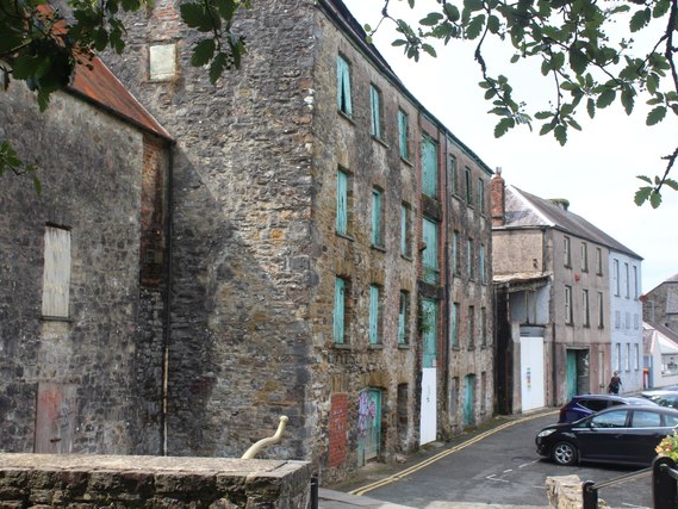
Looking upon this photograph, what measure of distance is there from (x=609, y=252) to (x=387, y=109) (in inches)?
1185

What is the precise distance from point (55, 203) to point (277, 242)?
453 cm

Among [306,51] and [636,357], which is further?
[636,357]

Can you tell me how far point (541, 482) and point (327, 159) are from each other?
8.56 m

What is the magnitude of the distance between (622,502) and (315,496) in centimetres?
316

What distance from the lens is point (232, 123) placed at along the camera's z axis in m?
17.2

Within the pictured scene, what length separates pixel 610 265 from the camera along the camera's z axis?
47.8 meters

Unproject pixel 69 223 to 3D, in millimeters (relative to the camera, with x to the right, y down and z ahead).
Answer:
(-4608, -530, 14223)

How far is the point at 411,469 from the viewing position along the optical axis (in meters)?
20.3

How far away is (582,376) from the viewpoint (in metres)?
42.9

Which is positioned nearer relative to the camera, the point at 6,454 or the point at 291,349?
the point at 6,454

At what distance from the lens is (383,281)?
68.5 ft

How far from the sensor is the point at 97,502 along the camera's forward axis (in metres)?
6.25

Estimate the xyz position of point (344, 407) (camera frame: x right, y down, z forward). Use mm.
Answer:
(129, 3316, 18127)

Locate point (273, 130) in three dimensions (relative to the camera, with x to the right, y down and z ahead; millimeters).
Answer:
(-1329, -2513, 16895)

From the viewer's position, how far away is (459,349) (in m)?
28.6

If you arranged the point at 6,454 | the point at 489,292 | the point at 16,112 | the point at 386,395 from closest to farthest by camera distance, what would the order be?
the point at 6,454 < the point at 16,112 < the point at 386,395 < the point at 489,292

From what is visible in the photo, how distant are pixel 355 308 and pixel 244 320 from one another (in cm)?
323

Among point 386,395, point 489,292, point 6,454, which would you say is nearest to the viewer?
point 6,454

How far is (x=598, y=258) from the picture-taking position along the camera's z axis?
4579 centimetres

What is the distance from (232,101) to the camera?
56.5 feet

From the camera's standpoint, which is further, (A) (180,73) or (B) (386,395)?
(B) (386,395)

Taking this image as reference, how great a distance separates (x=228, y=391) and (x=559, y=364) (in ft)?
85.4
